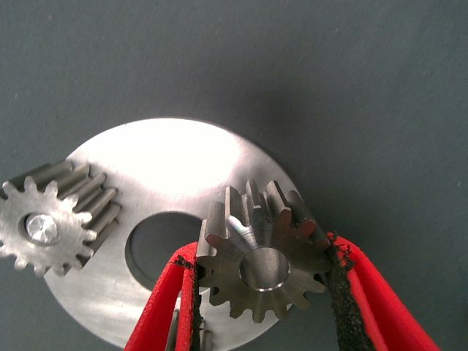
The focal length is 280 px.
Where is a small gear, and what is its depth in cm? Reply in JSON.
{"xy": [262, 244], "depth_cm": 8.2}
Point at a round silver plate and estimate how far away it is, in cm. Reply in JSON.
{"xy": [166, 164], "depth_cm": 12.5}
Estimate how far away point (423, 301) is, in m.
0.16
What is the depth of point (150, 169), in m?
0.12
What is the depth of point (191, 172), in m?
0.13
